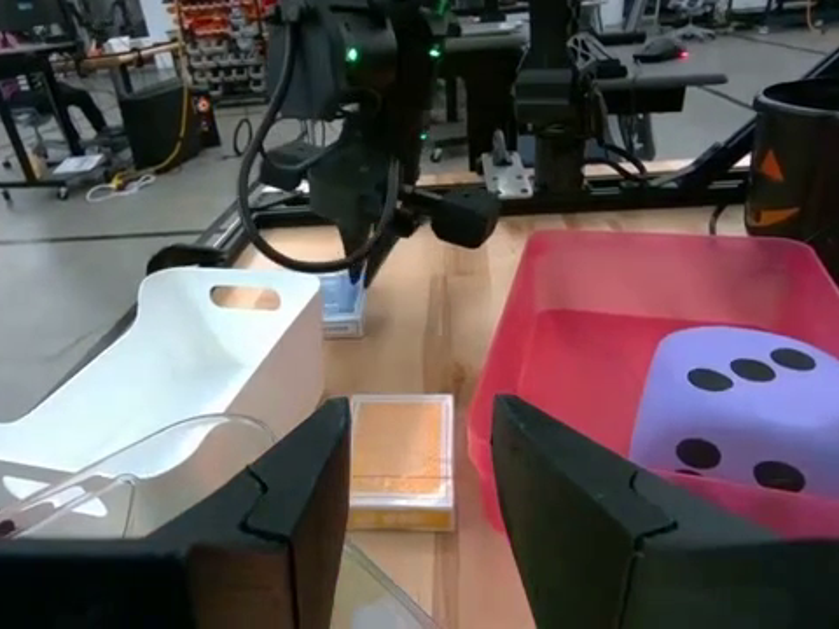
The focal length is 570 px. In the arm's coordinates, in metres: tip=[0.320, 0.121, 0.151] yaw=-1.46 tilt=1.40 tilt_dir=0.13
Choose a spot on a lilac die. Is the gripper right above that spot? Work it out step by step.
Lilac die: pixel (748, 418)
Where the gripper would land: below the image
Offset right in the image ≈ 0.132 m
Offset up in the image ≈ 0.093 m
Image right, in the arm's axes = (cos(yaw), sin(yaw)) = (cos(-1.46), sin(-1.46)) = (0.111, -0.994)
Image up, in the arm's axes = (-sin(yaw), cos(yaw)) = (0.994, 0.111)
Move = offset right × image right + offset up × image up = 0.132 × (0.111, -0.994) + 0.093 × (0.994, 0.111) = (0.107, -0.121) m
Target = tip + move = (0.320, 0.121) + (0.107, -0.121) = (0.427, 0.000) m
Length of the move = √(0.107² + (-0.121)²) = 0.162 m
Lined up (within 0.02 m)? 0.162 ≥ 0.02, so no
